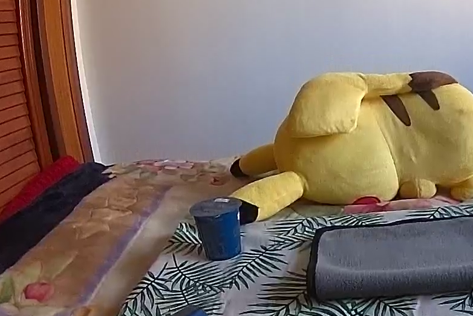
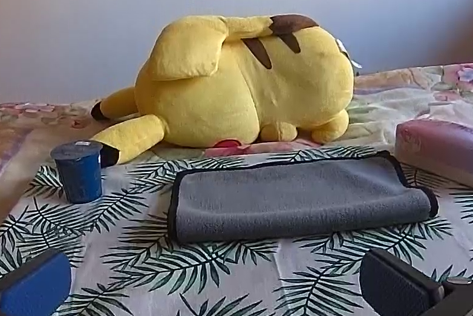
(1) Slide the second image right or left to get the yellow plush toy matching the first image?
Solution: right
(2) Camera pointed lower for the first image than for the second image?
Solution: no
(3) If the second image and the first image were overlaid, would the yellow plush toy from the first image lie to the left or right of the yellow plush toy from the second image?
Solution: right
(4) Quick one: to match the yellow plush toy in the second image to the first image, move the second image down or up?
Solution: down
